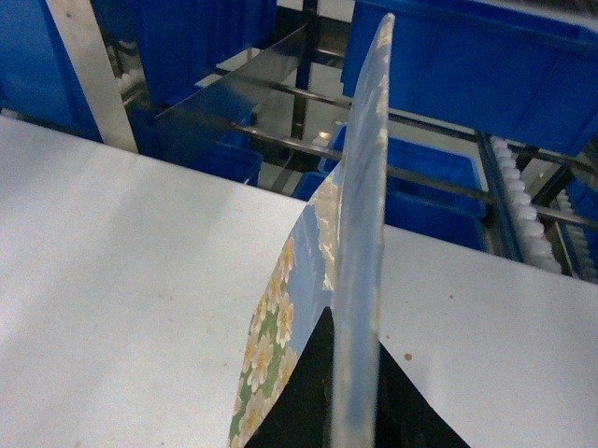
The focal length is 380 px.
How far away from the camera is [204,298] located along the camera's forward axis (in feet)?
0.893

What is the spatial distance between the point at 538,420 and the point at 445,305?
3.60 inches

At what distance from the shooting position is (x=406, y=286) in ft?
0.973

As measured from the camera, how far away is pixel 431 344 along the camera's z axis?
10.59 inches

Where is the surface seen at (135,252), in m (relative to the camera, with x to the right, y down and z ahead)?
(-0.132, 0.015, 0.290)

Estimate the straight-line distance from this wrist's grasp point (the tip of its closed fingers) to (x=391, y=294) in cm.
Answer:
19.8

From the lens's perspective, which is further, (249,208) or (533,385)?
(249,208)

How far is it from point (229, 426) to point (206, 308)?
80 mm

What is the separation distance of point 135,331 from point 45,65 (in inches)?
12.71

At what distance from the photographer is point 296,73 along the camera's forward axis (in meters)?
0.985

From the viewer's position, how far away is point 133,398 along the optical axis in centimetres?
22.7

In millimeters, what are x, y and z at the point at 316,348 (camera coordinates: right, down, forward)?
(2, 25, 81)

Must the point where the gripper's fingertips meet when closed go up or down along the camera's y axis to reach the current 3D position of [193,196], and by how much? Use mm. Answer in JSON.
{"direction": "up", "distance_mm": 55}

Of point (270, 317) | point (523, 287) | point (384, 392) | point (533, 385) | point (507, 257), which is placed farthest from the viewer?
point (507, 257)

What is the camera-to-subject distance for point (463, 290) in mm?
300

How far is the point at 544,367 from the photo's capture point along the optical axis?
0.879ft

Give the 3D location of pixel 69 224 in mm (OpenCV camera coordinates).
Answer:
(-191, -7, 301)

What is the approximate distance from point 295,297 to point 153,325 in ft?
0.482

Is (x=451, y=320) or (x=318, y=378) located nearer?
(x=318, y=378)

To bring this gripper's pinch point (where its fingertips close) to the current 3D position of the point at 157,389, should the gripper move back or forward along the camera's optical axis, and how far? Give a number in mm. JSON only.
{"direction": "forward", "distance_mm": 130}

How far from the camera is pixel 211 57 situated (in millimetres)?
646

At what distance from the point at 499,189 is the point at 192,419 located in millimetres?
524

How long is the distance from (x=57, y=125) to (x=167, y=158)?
0.136 m

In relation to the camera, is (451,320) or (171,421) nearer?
(171,421)

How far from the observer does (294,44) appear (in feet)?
2.702

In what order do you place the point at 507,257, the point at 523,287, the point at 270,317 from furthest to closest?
the point at 507,257 > the point at 523,287 > the point at 270,317

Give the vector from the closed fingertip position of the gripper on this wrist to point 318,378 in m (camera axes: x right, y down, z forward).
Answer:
(-0.007, 0.005, -0.028)
